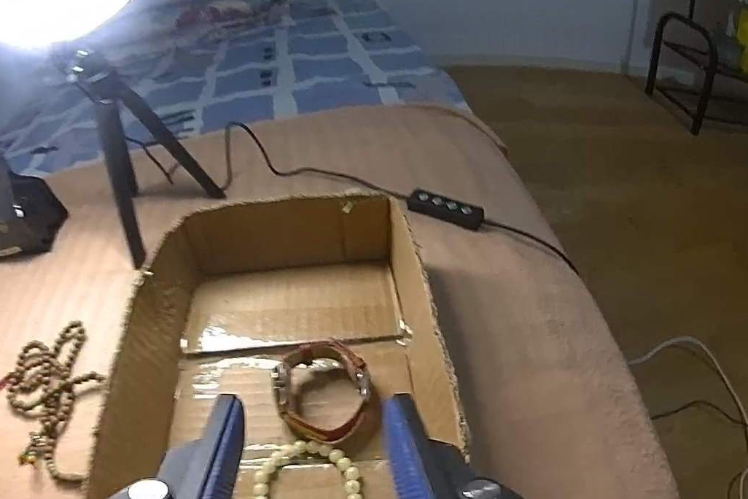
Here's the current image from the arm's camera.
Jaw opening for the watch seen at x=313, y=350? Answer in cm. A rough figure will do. around 6 cm
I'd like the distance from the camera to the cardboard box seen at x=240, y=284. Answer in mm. around 345 mm
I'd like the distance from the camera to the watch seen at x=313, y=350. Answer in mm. around 272 mm
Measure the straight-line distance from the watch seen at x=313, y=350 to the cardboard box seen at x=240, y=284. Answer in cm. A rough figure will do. around 10 cm
